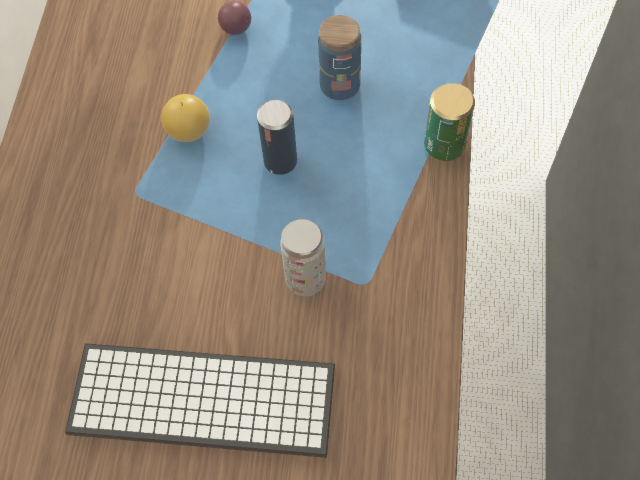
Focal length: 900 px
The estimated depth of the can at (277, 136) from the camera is one hundred thirty-one centimetres.
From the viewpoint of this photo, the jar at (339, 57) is one hundred thirty-seven centimetres away.
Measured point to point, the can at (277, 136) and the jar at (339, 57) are seventeen centimetres apart.
